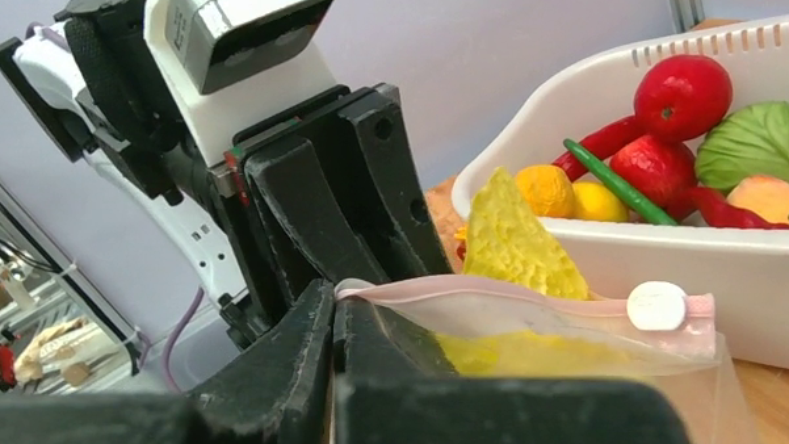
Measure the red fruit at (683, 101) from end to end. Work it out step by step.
Real size ≈ 7.5 cm
Endpoints: (683, 55), (683, 141)
Size in pixels = 141 - 55 = 86 px
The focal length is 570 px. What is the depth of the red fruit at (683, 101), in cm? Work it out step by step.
Depth = focal length · real size / size in pixels = 570 · 7.5 / 86 = 49.7 cm
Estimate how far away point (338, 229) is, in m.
0.189
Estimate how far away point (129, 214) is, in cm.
79.6
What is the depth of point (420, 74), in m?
0.832
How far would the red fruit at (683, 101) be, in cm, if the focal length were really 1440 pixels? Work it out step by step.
Depth = focal length · real size / size in pixels = 1440 · 7.5 / 86 = 125.6 cm
